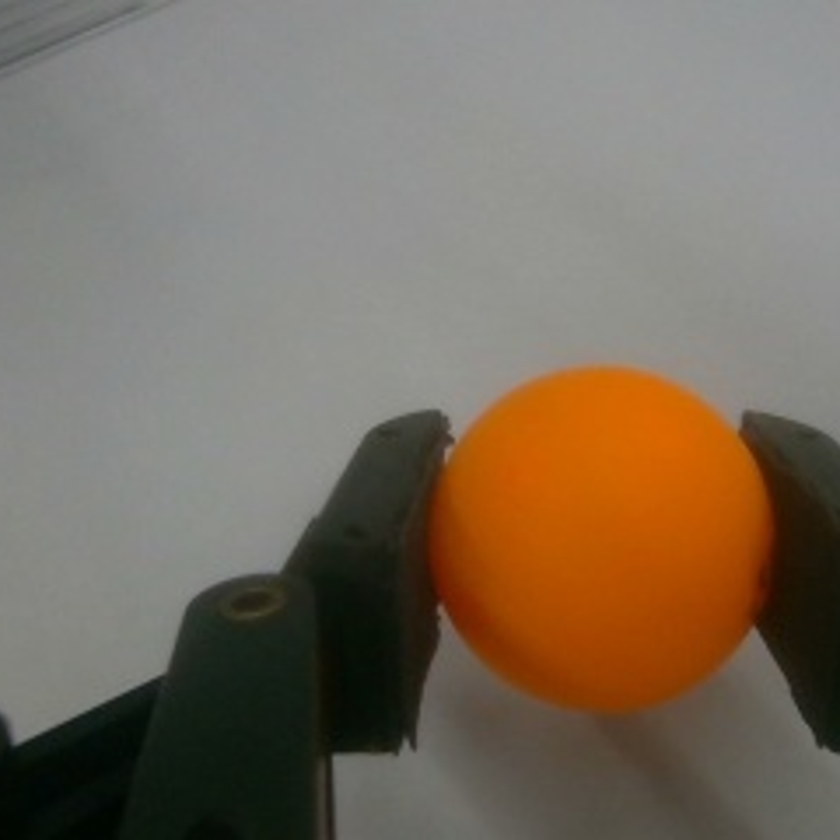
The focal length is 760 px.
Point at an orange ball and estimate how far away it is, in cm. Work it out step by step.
Location: (600, 537)
Edge pixels: (481, 418), (723, 660)
Size in the image = √((723 − 481)² + (660 − 418)²) = 342 px
Real size ≈ 3.5 cm
Depth = focal length × real size / size in the image = 760 × 3.5 / 342 = 7.8 cm
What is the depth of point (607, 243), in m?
0.172
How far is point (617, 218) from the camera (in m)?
0.176
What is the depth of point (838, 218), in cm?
17.4
